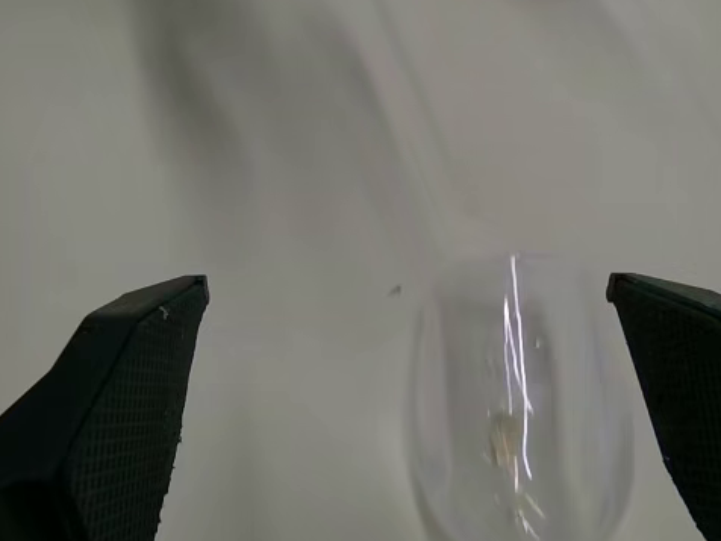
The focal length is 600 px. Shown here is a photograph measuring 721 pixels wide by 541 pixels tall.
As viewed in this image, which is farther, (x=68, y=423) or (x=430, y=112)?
(x=430, y=112)

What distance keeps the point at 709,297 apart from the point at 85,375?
3.23 inches

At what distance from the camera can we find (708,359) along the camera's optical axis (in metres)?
0.08

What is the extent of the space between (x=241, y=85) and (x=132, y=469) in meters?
0.23

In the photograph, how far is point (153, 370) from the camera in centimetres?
7.8

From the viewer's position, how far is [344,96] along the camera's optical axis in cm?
28.2

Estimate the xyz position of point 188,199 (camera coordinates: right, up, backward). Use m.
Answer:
(-0.070, 0.029, -0.238)

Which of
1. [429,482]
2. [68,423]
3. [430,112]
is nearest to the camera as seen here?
[68,423]

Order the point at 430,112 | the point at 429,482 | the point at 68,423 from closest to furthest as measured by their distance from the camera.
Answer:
1. the point at 68,423
2. the point at 429,482
3. the point at 430,112

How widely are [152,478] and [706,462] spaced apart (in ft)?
0.23

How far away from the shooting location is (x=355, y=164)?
0.27m

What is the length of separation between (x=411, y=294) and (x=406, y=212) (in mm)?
39

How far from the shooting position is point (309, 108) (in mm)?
274

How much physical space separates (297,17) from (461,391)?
202mm

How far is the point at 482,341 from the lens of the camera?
24.0 centimetres

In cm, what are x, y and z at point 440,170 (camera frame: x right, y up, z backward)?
(3.7, 4.7, -27.5)

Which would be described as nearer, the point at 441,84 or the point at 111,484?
the point at 111,484

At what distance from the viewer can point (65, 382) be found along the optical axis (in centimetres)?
6.6

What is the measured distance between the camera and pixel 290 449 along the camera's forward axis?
203 mm

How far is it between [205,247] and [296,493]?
9.6 cm

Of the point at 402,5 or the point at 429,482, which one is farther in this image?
the point at 402,5

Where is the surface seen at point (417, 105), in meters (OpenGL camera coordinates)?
(0.028, 0.082, -0.291)

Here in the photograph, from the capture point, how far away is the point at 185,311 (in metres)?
0.09
